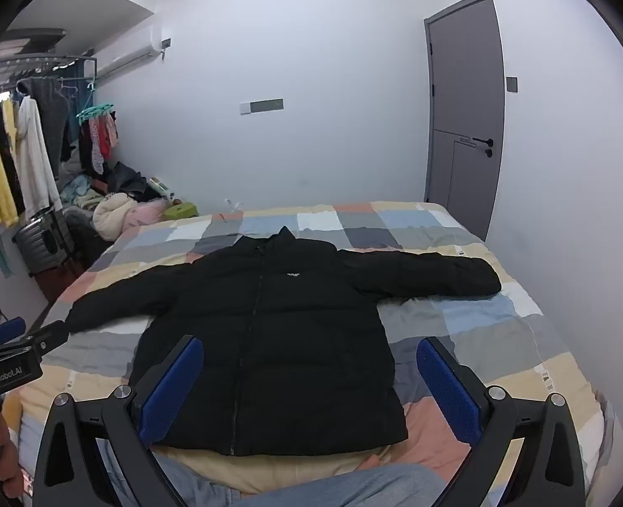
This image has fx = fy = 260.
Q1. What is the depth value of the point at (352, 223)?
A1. 104.9 centimetres

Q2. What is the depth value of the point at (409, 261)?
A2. 66.9 centimetres

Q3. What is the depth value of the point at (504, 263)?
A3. 117.2 centimetres

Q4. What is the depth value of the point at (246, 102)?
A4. 173.0 centimetres

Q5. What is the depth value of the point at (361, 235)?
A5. 95.0 centimetres

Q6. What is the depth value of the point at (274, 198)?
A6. 214.1 centimetres

